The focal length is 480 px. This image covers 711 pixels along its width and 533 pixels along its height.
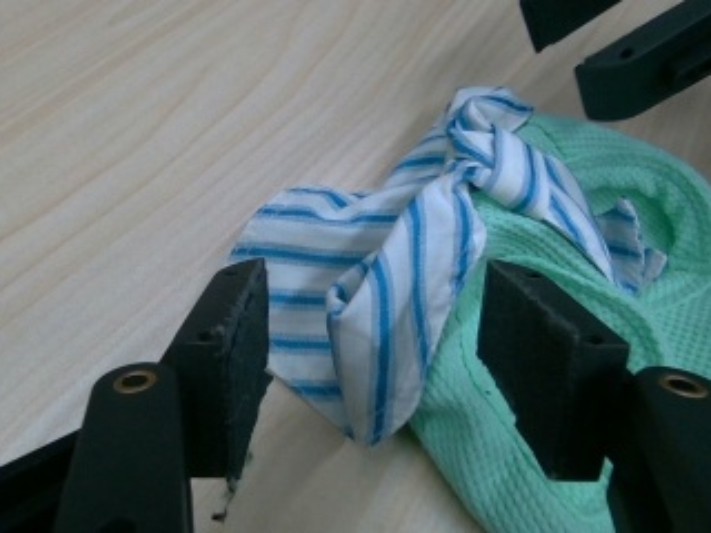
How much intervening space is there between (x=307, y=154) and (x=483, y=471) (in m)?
0.12

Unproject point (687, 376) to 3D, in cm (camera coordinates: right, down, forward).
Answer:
(4.7, 1.5, 6.9)

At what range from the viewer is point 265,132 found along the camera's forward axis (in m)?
0.19

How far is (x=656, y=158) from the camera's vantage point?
0.18 metres

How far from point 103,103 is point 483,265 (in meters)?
0.15

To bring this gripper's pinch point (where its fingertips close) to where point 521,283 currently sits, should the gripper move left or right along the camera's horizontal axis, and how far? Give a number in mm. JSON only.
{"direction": "right", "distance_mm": 26}

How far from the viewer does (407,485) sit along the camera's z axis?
0.14 metres

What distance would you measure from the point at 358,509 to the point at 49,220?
0.13m

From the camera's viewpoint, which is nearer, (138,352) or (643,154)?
(138,352)

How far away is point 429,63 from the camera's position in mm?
220

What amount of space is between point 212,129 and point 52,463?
0.481 feet

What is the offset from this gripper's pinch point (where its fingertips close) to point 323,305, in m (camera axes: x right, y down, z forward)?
(-0.015, 0.005, 0.040)

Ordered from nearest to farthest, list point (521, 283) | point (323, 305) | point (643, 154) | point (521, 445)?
point (521, 283) < point (521, 445) < point (323, 305) < point (643, 154)

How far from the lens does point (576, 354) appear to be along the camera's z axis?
0.235 ft

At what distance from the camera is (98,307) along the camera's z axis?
0.15 m

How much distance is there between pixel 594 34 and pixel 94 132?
24.2cm

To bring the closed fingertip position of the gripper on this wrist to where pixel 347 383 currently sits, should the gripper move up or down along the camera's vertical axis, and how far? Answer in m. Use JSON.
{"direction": "down", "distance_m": 0.021}

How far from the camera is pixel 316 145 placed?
188mm

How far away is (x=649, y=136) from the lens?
8.75 inches

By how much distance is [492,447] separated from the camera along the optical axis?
13.0 centimetres

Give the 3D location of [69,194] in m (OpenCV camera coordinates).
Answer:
(-0.099, -0.025, 0.162)

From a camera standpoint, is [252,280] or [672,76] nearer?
[252,280]

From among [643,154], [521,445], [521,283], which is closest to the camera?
[521,283]

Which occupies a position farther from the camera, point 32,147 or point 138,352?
point 32,147

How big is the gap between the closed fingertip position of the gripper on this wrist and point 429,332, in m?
0.01

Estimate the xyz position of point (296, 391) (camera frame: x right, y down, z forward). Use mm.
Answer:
(-18, 38, 145)

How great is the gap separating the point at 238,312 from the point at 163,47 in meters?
0.17
